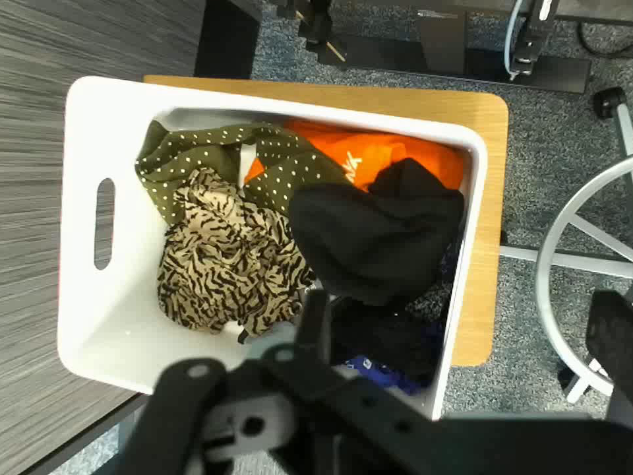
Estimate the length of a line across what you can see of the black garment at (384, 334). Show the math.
True size ≈ 6.1 cm
Edge pixels: (378, 361), (391, 306)
Size in the image = √((391 − 378)² + (361 − 306)²) = 57 px
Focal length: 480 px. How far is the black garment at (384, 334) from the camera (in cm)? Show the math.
Depth = focal length × true size / size in the image = 480 × 6.1 / 57 = 51.4 cm
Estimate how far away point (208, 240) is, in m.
0.55
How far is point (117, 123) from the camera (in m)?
0.49
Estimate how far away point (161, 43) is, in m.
0.95
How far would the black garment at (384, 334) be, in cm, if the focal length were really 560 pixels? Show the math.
Depth = focal length × true size / size in the image = 560 × 6.1 / 57 = 59.9 cm
